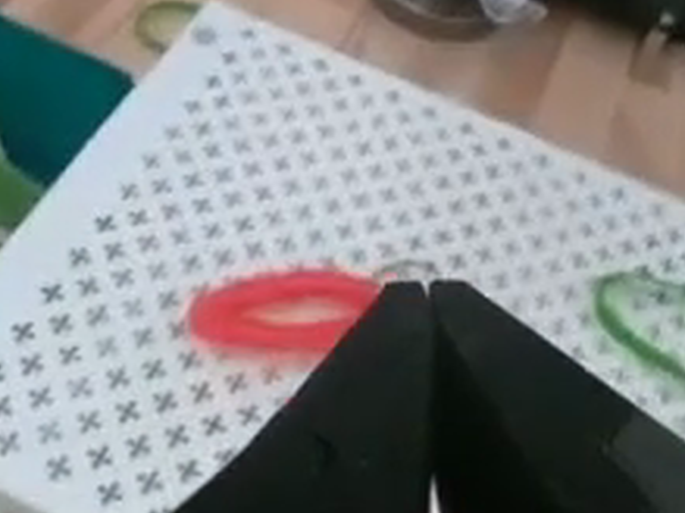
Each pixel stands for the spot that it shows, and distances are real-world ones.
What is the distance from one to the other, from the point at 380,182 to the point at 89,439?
14.2 cm

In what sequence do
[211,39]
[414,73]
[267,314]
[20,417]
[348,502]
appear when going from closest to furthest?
[348,502] < [20,417] < [267,314] < [211,39] < [414,73]

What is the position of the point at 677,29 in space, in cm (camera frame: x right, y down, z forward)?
(23.3, -15.8, 69.1)

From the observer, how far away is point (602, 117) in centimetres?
63.2

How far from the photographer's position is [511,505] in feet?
0.249

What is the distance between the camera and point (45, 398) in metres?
0.302

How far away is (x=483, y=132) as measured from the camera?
404 millimetres

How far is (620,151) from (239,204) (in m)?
0.335

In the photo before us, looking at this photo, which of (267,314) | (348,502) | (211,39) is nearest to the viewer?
(348,502)

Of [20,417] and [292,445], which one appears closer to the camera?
[292,445]

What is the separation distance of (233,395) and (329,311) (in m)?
0.042

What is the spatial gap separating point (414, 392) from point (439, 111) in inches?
13.21

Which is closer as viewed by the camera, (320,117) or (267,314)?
(267,314)

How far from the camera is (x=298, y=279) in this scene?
1.091 feet

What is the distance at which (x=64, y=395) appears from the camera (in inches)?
11.91

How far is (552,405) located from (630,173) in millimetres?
557

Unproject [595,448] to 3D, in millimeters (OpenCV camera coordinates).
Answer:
(17, 13, 70)

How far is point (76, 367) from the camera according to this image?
30.9 centimetres

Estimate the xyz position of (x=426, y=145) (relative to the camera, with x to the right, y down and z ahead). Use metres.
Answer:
(0.033, -0.044, 0.393)

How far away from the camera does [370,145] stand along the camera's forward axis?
1.270ft

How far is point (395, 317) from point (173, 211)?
26.3 cm

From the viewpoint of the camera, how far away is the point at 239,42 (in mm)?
408
